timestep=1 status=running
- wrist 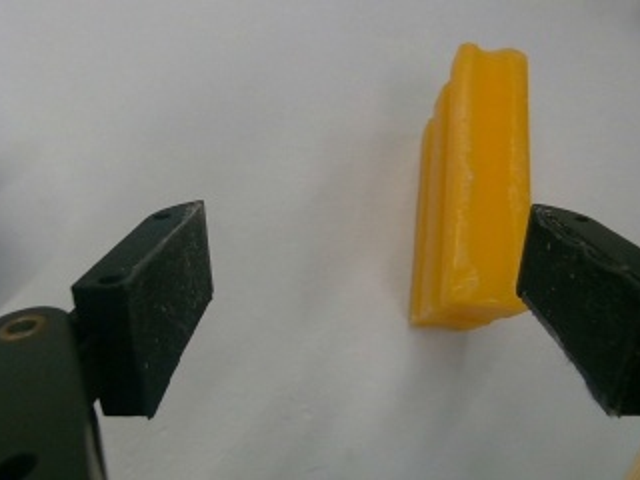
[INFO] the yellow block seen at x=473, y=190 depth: 15.3 centimetres
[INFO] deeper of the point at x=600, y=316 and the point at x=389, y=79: the point at x=389, y=79
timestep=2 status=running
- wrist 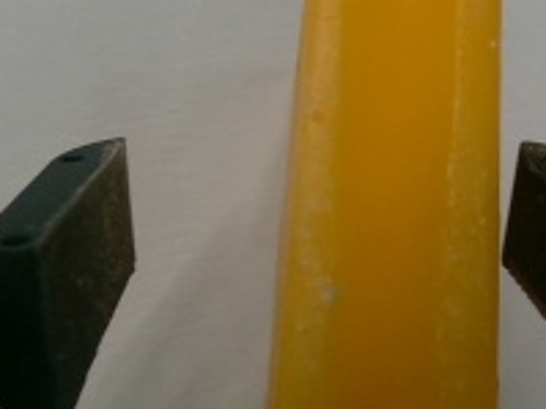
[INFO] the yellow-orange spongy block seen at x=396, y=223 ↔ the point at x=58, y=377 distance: 4.8 centimetres
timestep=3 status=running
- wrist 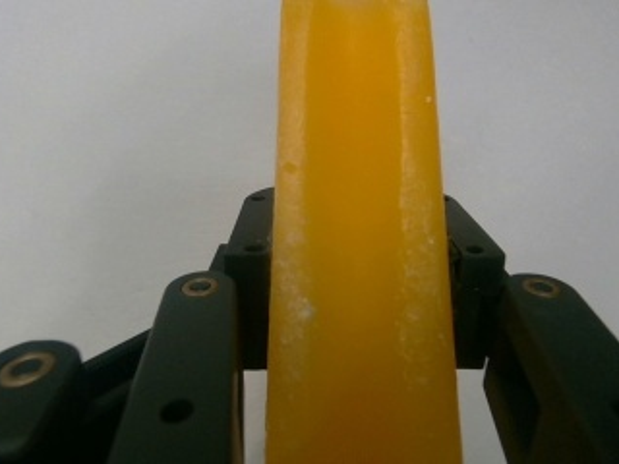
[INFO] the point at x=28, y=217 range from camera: 17.3 centimetres
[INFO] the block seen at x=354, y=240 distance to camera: 7.7 centimetres
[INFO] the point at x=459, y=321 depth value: 8.4 centimetres
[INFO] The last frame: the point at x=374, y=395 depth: 6.9 centimetres
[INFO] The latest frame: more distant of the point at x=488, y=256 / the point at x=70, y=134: the point at x=70, y=134
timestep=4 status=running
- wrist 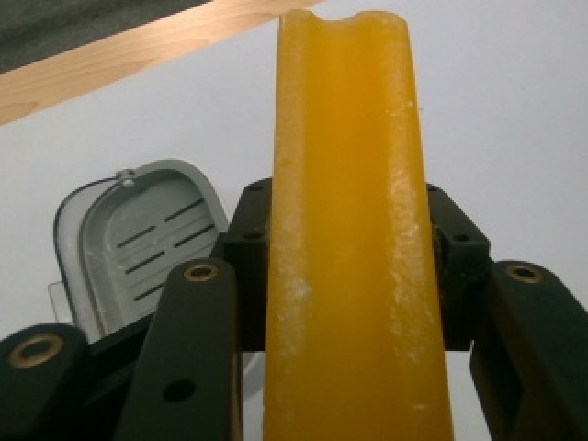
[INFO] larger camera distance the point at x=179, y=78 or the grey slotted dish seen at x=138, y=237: the point at x=179, y=78
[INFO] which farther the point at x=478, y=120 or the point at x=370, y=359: the point at x=478, y=120
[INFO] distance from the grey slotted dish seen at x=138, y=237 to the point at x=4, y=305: 9.3 centimetres
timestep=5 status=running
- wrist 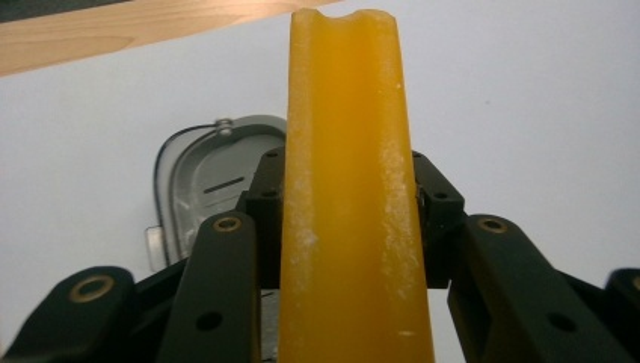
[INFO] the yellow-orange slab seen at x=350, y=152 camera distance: 8.2 centimetres
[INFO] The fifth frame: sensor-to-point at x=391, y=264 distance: 7.2 centimetres
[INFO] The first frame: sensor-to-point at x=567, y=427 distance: 19.0 centimetres
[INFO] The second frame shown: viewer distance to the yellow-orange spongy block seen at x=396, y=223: 8.0 centimetres
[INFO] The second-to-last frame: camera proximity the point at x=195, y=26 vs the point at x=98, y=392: the point at x=98, y=392
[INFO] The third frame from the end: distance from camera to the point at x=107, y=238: 17.1 centimetres
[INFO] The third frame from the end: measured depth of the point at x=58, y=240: 17.1 centimetres
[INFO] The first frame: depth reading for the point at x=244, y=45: 25.5 centimetres
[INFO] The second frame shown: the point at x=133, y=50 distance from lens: 15.5 centimetres
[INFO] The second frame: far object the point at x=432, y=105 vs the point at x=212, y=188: the point at x=212, y=188
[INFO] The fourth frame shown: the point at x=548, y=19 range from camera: 34.2 centimetres
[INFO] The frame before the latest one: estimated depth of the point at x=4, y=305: 24.0 centimetres
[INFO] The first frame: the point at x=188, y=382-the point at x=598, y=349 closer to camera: the point at x=598, y=349
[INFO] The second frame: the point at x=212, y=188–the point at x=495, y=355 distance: 8.7 centimetres
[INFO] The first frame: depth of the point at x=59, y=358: 6.5 centimetres
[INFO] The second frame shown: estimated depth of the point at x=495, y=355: 7.8 centimetres
